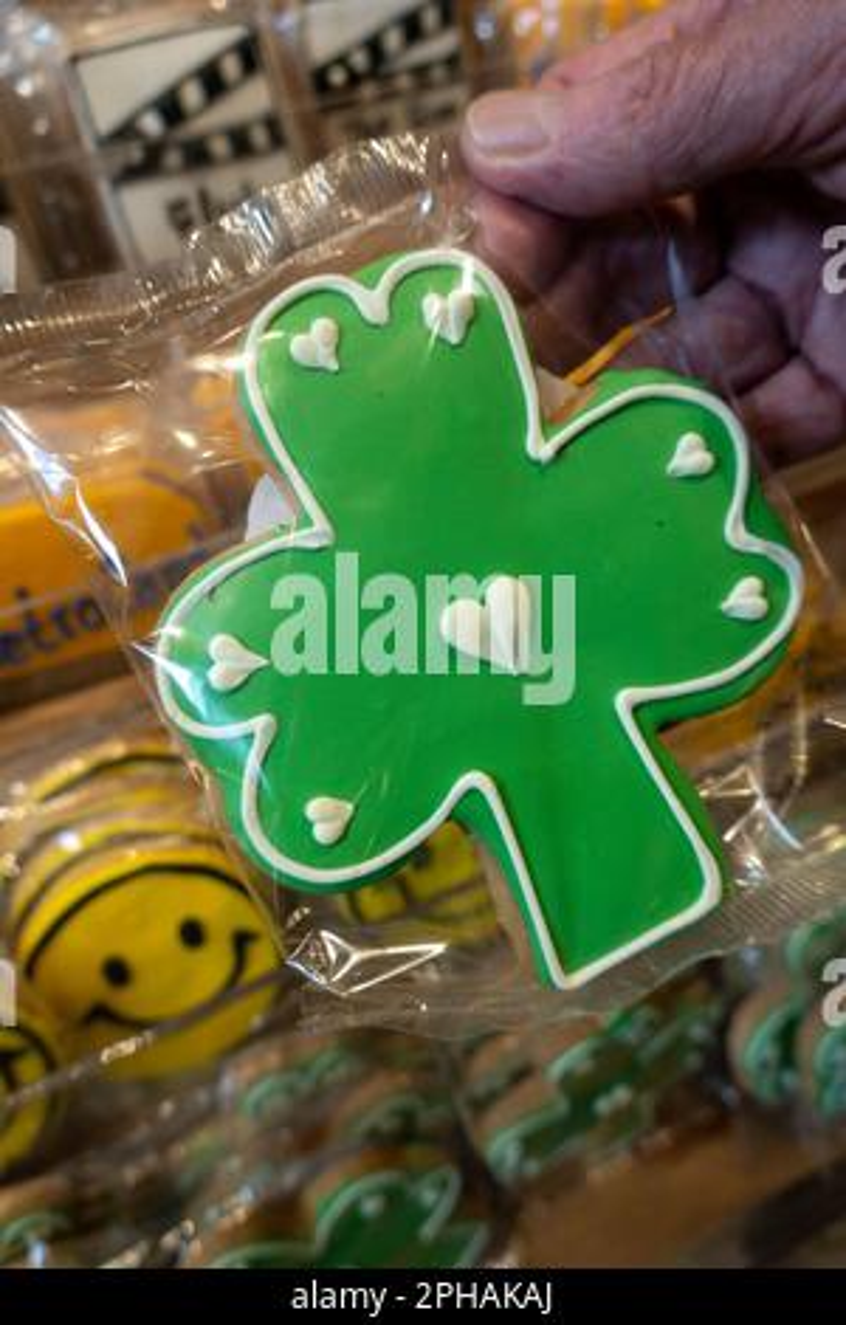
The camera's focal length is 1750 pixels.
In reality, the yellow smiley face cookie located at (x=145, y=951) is 7.3 cm wide.
